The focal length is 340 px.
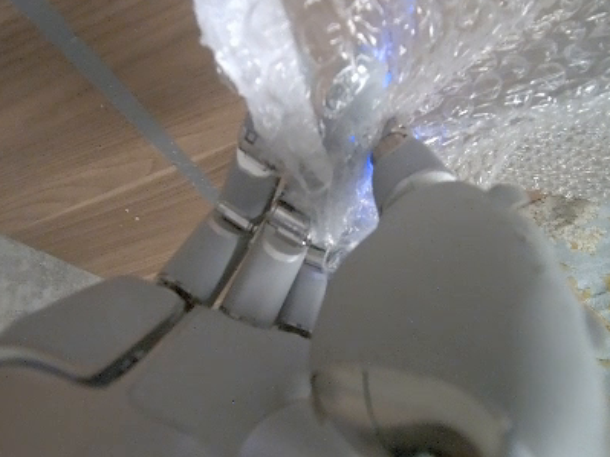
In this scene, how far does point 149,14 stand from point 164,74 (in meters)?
0.041

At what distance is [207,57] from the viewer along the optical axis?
0.902ft

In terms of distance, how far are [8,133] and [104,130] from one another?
0.071m

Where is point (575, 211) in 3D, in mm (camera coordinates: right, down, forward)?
(438, -24, 538)

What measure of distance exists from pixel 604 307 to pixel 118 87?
65.0cm

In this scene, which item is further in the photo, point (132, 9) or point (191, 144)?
point (191, 144)

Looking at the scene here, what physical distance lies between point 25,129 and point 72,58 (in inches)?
3.23

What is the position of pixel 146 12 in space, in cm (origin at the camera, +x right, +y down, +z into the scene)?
(-10.6, -13.3, 24.3)

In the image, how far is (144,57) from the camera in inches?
10.42

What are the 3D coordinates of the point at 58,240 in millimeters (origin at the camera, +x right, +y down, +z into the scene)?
(-293, 15, 415)

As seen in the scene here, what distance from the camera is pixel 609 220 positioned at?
20.31 inches

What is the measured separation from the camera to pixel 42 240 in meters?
0.409

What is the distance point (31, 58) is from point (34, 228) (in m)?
0.209

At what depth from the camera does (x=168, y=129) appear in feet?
1.044

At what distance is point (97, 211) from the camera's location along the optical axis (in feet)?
1.268

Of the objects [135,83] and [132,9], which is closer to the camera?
[132,9]

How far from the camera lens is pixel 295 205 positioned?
119 mm

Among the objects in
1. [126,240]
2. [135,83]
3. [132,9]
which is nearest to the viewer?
[132,9]

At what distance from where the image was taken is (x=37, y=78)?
0.262 meters

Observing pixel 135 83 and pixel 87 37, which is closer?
pixel 87 37

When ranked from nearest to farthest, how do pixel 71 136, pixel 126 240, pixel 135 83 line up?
pixel 135 83
pixel 71 136
pixel 126 240

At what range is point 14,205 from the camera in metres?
0.356

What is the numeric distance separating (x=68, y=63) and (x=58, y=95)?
3.0 centimetres
